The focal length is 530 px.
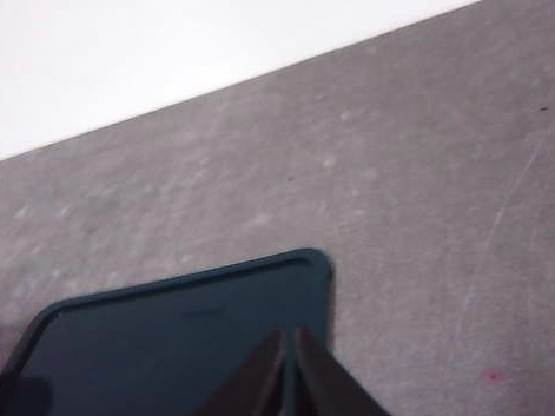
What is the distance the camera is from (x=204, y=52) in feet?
2.440

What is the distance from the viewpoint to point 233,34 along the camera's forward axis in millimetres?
725

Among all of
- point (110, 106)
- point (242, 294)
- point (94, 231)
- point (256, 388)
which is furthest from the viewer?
point (110, 106)

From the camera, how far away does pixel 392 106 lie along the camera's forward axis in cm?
54.7

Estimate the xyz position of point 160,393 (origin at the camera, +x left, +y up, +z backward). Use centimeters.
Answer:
(7.6, -12.1, -34.9)

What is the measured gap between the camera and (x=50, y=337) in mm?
444

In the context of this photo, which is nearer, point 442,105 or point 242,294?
point 242,294

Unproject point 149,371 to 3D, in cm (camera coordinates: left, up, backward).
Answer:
(8.8, -11.3, -36.7)

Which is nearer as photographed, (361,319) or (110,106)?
(361,319)

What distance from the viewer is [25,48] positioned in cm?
76.6

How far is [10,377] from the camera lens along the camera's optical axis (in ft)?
1.366

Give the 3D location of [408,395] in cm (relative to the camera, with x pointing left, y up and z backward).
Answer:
(-7.2, -10.3, -29.2)

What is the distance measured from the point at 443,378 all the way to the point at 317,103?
0.392 metres

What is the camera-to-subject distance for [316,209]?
1.495 feet

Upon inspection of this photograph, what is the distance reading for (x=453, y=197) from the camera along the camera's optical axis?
0.404 m

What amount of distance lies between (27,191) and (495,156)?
600 millimetres

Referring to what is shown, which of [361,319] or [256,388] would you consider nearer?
[256,388]

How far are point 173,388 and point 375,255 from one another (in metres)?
0.166

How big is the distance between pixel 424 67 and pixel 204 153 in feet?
0.872

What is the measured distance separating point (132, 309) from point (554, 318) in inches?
11.93

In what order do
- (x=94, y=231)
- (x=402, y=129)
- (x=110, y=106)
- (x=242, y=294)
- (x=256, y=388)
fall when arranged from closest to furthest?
(x=256, y=388) < (x=242, y=294) < (x=402, y=129) < (x=94, y=231) < (x=110, y=106)

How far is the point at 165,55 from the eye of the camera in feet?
2.469

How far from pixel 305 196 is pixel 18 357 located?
0.889 ft
